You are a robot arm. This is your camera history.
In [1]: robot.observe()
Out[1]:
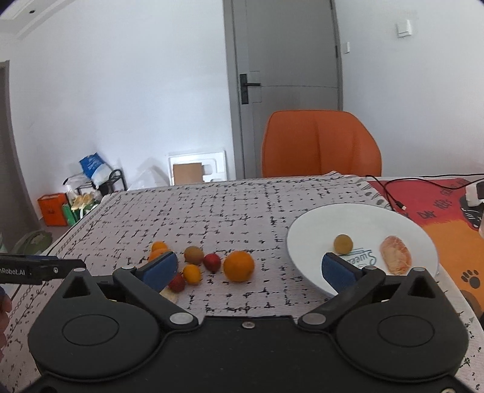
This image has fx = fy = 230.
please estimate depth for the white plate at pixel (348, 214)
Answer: 13 inches
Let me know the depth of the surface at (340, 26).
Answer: 50 inches
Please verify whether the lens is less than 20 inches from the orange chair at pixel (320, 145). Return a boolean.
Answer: false
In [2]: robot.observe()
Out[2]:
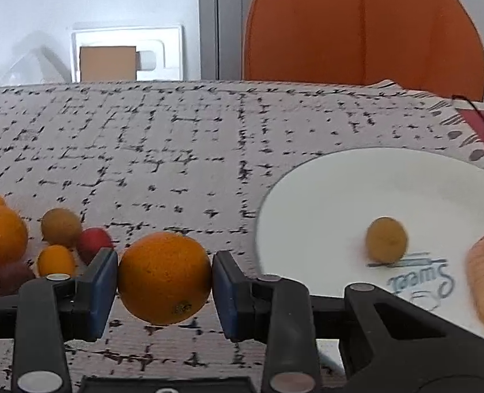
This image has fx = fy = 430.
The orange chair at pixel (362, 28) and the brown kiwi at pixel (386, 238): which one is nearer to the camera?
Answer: the brown kiwi
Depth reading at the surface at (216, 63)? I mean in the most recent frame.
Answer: 67 inches
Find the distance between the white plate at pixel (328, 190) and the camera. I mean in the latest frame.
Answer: 11 inches
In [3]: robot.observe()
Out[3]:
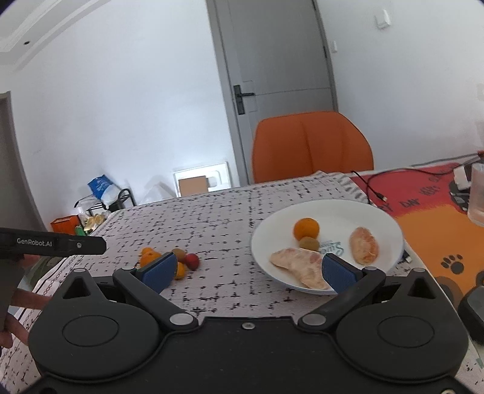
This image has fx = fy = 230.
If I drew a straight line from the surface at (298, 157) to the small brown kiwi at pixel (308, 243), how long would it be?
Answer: 23 inches
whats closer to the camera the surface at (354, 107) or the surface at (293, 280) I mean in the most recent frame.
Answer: the surface at (293, 280)
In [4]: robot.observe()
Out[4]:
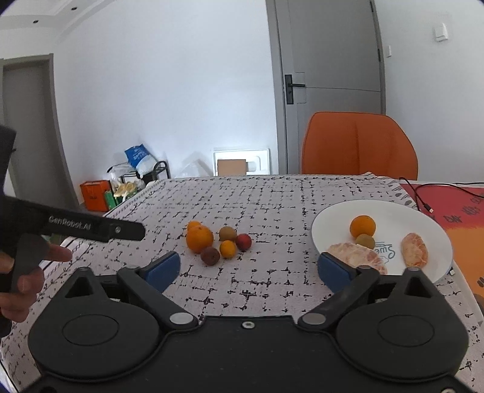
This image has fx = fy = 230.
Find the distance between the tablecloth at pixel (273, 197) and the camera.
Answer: 19 inches
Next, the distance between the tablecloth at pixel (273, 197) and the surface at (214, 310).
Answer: 12 inches
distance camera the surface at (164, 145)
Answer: 77 inches
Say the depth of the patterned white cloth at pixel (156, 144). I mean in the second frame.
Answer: 15 inches
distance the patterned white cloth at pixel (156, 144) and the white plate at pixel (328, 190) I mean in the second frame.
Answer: 7 inches
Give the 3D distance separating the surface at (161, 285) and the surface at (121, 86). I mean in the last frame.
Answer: 92 inches
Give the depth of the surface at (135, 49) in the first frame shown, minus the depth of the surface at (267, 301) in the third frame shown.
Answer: 44 inches
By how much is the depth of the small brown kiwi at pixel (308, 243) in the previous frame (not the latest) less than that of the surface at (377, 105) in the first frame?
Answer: 33 inches
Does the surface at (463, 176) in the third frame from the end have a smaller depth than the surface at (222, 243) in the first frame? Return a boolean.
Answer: true
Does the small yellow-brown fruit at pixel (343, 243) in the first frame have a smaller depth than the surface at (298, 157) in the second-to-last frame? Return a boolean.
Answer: true
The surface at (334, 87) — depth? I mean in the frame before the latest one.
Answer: 62 inches
